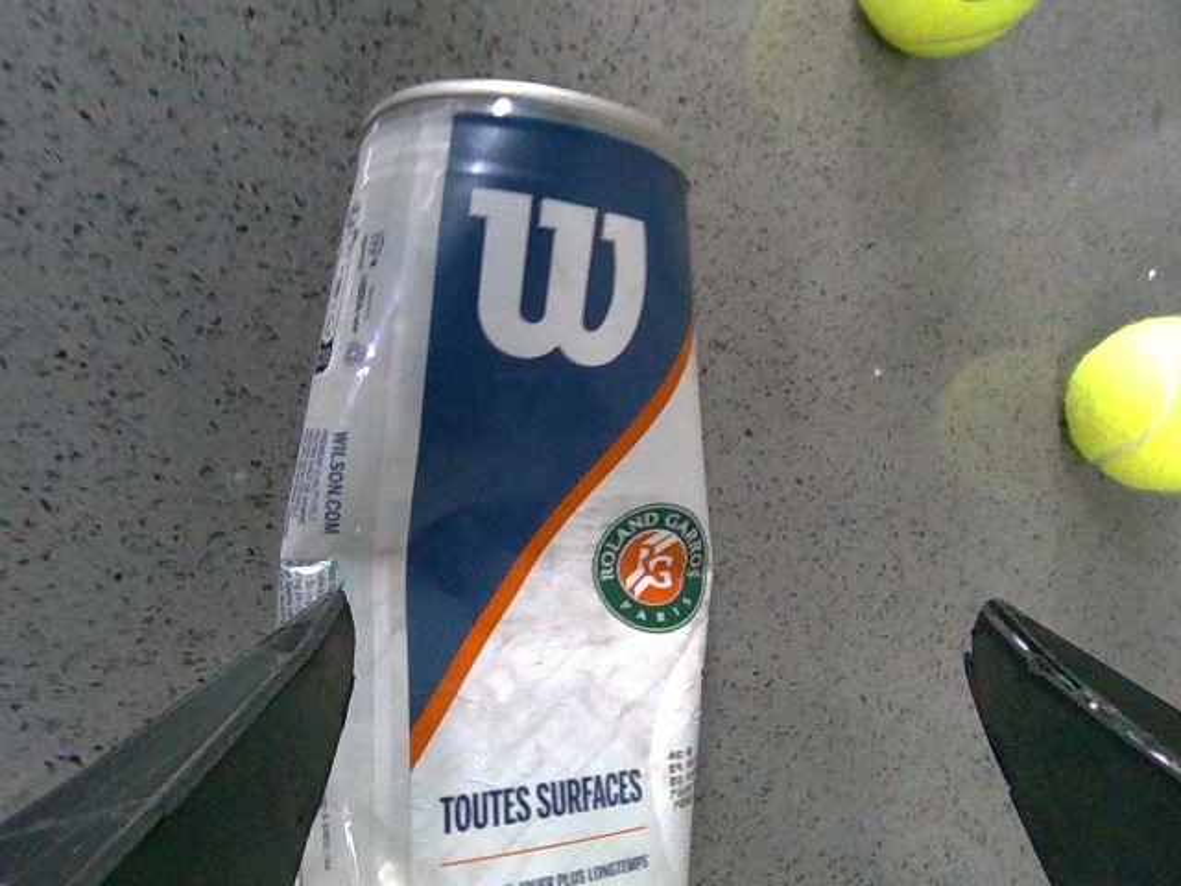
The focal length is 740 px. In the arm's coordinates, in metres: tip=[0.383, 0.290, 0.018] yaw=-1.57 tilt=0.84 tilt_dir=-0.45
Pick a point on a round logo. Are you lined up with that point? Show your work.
Round logo: pixel (654, 552)
Going straight down, the gripper lands at: (536, 611)
Error right in the image ≈ 0.024 m
Error up in the image ≈ 0.012 m
Image right, in the arm's axes = (cos(yaw), sin(yaw)) = (cos(-1.57), sin(-1.57)) = (0.001, -1.000)
Image up, in the arm's axes = (-sin(yaw), cos(yaw)) = (1.000, 0.001)
Move = error right · image right + error up · image up = 0.024 · (0.001, -1.000) + 0.012 · (1.000, 0.001) = (0.012, -0.024) m
Goal = tip + move = (0.383, 0.290) + (0.012, -0.024) = (0.395, 0.266) m
Length of the move = √(0.012² + (-0.024)²) = 0.027 m
Lined up (within 0.02 m)? 0.027 ≥ 0.02, so no
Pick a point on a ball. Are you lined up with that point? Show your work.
Ball: pixel (1121, 392)
Going straight down, the gripper lands at: (536, 611)
Error right in the image ≈ 0.244 m
Error up in the image ≈ 0.084 m
Image right, in the arm's axes = (cos(yaw), sin(yaw)) = (cos(-1.57), sin(-1.57)) = (0.001, -1.000)
Image up, in the arm's axes = (-sin(yaw), cos(yaw)) = (1.000, 0.001)
Move = error right · image right + error up · image up = 0.244 · (0.001, -1.000) + 0.084 · (1.000, 0.001) = (0.084, -0.244) m
Goal = tip + move = (0.383, 0.290) + (0.084, -0.244) = (0.467, 0.046) m
Length of the move = √(0.084² + (-0.244)²) = 0.258 m
Lined up (within 0.02 m)? 0.258 ≥ 0.02, so no
